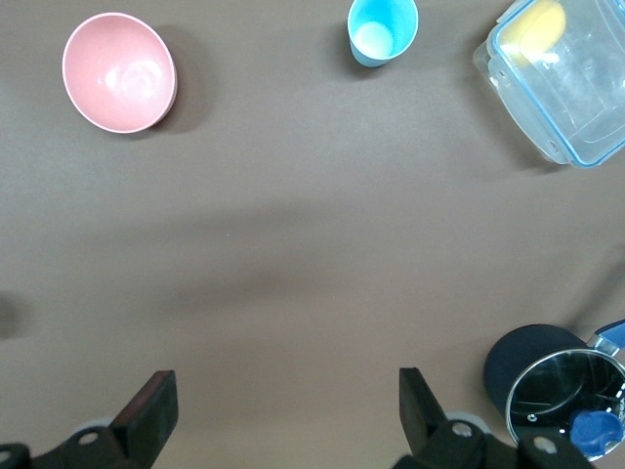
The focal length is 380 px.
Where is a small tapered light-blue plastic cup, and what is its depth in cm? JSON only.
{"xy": [383, 26], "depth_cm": 48.2}
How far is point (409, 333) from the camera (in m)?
0.570
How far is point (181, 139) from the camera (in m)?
0.520
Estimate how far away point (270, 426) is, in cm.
60.7
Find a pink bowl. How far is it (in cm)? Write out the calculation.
Position in the image: (120, 80)
Endpoints: (69, 97), (166, 48)
Apparent size = sqrt((166 - 69)^2 + (97 - 48)^2) = 109 px
True size ≈ 13.4 cm
Depth = focal length * true size / apparent size = 380 * 13.4 / 109 = 46.7 cm
